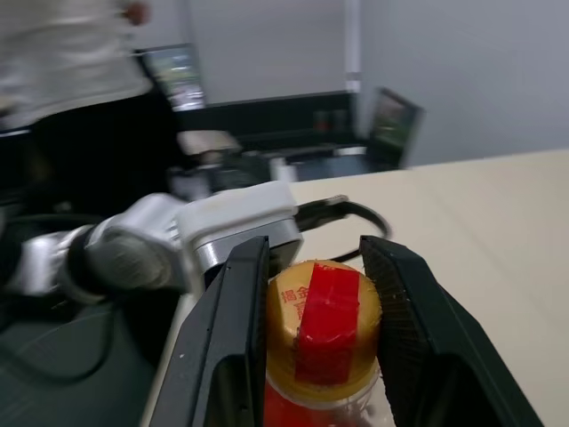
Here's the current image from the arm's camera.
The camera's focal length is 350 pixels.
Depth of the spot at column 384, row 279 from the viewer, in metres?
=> 0.083 meters.
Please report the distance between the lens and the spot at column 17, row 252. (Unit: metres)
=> 0.265 meters.
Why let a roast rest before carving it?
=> Resting lets the juices settle back into the meat, so less runs out when you cut it.
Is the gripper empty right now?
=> No, its fingers are closed around something with a yellow top.
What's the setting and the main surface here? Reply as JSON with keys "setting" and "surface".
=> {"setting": "indoor room that looks like a lab or office", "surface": "pale cream tabletop"}
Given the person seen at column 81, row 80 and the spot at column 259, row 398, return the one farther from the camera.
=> The person seen at column 81, row 80.
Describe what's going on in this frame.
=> A black two-finger gripper is holding a container with a round yellow lid and a red sticker across it, next to a pale tabletop. Behind it on the left is a white and grey robot arm with a black cable. A person in a white top and dark bottoms stands in the blurry background, near some screens.
